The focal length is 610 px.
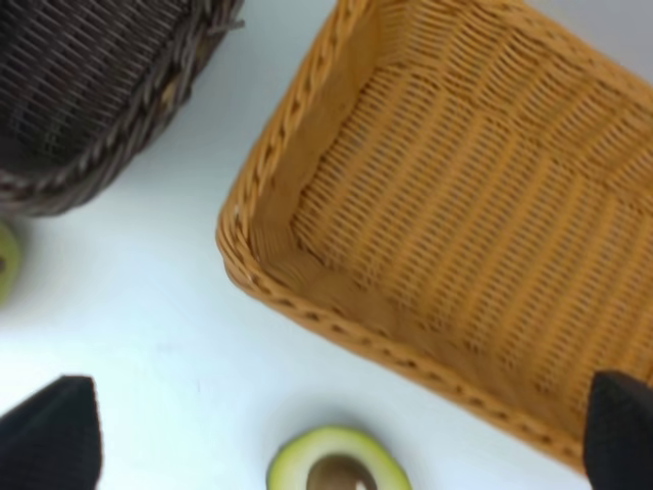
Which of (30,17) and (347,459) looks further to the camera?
(30,17)

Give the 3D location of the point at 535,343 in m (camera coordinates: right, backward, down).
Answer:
(0.120, -0.354, 0.054)

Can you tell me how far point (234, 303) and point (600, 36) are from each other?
239 millimetres

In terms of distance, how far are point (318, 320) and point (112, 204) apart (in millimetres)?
140

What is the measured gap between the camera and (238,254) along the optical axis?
0.913 feet

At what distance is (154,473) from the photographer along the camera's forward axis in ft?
1.091

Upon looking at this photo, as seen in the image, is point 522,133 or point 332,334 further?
point 522,133

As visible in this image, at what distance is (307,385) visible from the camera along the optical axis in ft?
1.145

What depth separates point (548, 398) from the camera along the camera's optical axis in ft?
1.128

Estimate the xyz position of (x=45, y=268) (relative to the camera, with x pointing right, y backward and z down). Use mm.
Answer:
(-149, -332, 11)

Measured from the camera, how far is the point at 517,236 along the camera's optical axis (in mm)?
358

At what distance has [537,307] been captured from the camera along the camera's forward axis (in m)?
0.356

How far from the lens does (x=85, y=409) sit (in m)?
0.109

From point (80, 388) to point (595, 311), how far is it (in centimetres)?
32.4

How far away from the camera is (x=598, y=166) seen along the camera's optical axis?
36.3 centimetres

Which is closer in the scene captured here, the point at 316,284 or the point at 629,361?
the point at 316,284

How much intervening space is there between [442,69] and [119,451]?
27.4 centimetres
